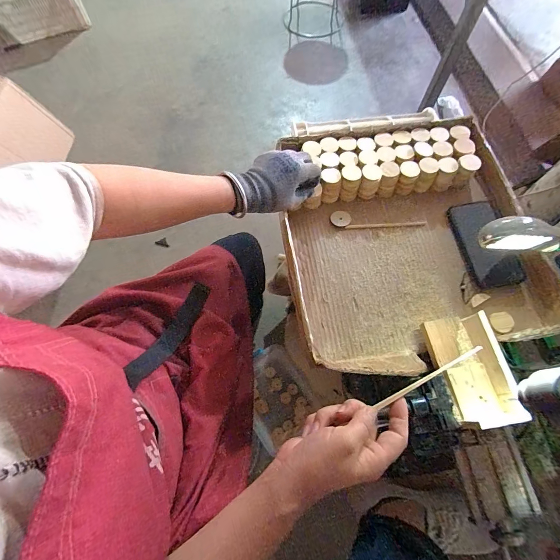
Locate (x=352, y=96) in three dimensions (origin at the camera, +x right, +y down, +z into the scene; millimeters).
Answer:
(378, -957, 1630)

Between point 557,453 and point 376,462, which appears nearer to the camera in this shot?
point 376,462

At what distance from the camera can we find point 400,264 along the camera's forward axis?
1.770ft

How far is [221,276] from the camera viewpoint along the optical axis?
22.94 inches

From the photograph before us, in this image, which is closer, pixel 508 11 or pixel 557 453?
pixel 557 453

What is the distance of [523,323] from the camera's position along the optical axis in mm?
499

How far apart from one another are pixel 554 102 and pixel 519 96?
148mm

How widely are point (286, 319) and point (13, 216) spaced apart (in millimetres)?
935

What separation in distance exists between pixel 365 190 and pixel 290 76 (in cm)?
141.7

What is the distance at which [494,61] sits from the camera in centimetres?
147.9

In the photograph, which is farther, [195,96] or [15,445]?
[195,96]

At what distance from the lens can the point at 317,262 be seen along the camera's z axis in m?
0.538

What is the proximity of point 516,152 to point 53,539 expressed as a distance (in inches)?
79.24

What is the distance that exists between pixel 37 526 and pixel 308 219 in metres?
0.504

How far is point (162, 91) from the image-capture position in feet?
5.480

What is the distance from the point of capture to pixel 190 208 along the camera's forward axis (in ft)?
1.372

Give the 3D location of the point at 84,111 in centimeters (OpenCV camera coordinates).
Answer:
(-103.5, -89.3, 165.6)

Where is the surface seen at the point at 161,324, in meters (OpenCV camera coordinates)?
(-0.198, 0.075, 0.522)

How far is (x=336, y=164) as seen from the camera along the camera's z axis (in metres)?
0.566

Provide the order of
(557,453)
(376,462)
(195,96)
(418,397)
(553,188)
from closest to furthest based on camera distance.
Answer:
(376,462) → (418,397) → (557,453) → (553,188) → (195,96)

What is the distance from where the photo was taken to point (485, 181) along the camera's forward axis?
564mm

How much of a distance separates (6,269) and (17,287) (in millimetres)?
22

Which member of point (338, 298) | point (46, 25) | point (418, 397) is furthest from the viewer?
point (46, 25)
